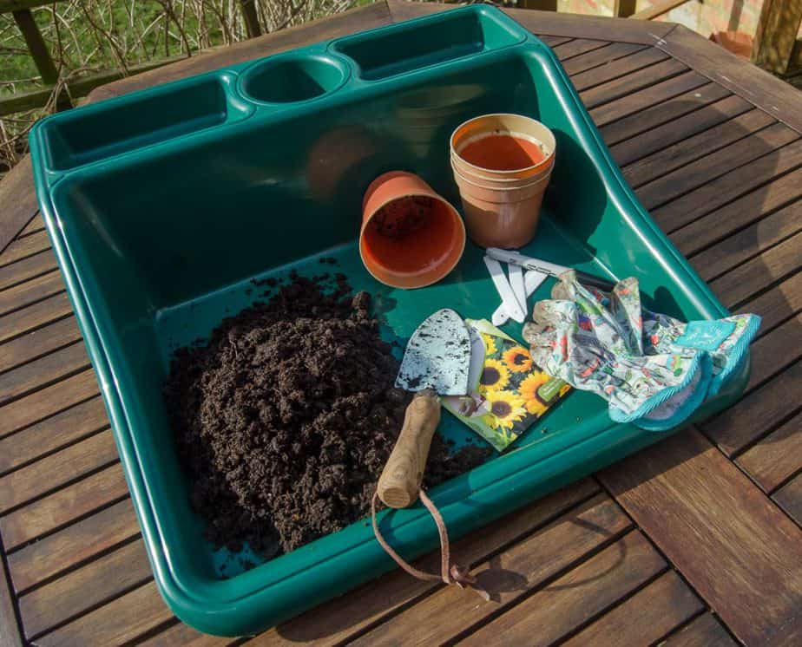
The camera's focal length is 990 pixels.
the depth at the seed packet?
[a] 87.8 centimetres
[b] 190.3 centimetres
a
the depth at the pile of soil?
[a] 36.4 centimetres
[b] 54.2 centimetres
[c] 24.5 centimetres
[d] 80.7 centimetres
d
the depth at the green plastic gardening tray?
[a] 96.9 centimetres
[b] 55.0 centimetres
a
